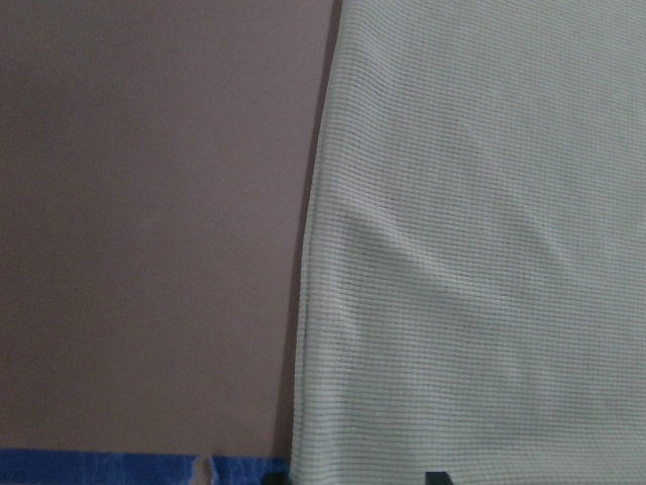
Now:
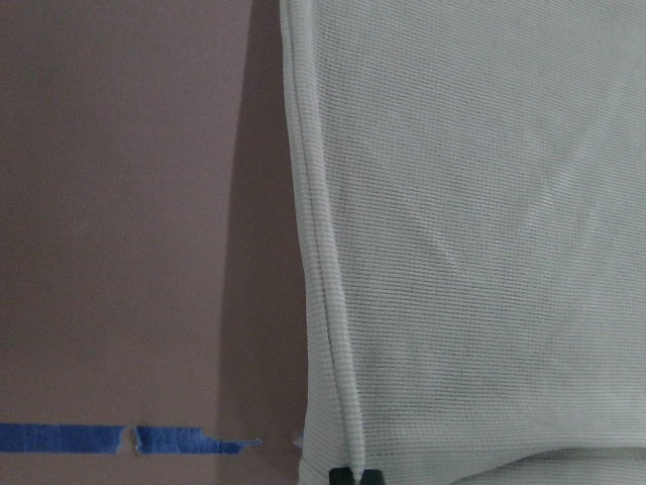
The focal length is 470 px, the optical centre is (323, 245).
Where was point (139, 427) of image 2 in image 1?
[215, 457]
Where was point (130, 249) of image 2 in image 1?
[204, 246]
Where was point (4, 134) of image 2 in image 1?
[65, 115]
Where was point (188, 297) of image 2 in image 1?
[268, 303]
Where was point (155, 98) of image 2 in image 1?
[231, 75]
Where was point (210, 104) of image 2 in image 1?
[290, 82]
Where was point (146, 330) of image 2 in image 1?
[222, 341]
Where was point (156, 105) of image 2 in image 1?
[232, 83]
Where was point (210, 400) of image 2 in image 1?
[295, 425]
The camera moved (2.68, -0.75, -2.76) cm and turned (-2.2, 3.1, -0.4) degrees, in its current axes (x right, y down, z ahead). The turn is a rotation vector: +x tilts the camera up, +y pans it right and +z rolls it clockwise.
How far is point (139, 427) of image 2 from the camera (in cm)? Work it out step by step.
In image 1: (215, 457)
Lens distortion: small
With the camera's turn undone = (215, 457) rotated by (2.2, -3.1, 0.4) degrees = (188, 438)
Disparity in x = 188 − 139 = 49 px
Pixels from centre = 188 − 323 = -135 px
Depth = (focal length × move right − pixels from centre × move ahead) / disparity = (470 × 2.68 − (-135) × (-2.76)) / 49 = (1259.6 − 372.6) / 49 = 887 / 49 = 18.1 cm
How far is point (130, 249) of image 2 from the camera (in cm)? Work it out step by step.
In image 1: (204, 246)
Lens distortion: small
With the camera's turn undone = (204, 246) rotated by (2.2, -3.1, 0.4) degrees = (177, 227)
Disparity in x = 177 − 130 = 47 px
Pixels from centre = 177 − 323 = -146 px
Depth = (focal length × move right − pixels from centre × move ahead) / disparity = (470 × 2.68 − (-146) × (-2.76)) / 47 = (1259.6 − 402.96) / 47 = 856.64 / 47 = 18.2 cm
